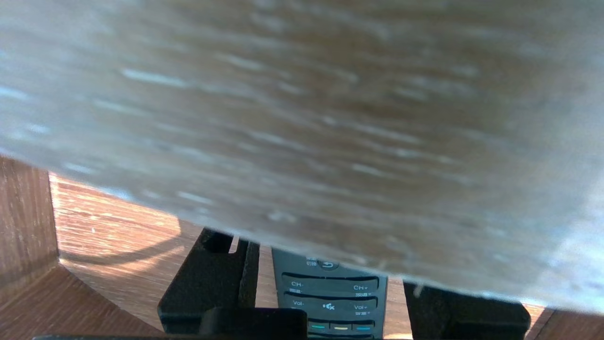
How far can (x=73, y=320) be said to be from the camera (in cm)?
14.8

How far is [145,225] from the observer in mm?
147

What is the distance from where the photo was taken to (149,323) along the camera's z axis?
0.170m

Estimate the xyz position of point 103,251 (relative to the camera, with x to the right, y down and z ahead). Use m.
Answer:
(-0.101, 0.040, 0.154)

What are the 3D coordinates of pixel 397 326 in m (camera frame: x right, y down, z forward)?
(0.047, 0.079, 0.155)

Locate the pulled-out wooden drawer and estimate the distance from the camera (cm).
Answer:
[118, 226], 14.8 cm

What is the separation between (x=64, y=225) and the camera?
0.149 meters

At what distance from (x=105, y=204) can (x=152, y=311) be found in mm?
66

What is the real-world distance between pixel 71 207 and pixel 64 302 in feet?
0.159

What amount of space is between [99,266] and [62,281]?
19 mm

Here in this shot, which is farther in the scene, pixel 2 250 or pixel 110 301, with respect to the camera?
pixel 110 301

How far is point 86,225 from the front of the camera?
0.148 metres

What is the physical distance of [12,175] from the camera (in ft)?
0.401

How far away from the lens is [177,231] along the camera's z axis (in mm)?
147

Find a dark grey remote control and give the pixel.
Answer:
(330,302)

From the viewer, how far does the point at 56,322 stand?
143 mm

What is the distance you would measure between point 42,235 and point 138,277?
4.7 centimetres
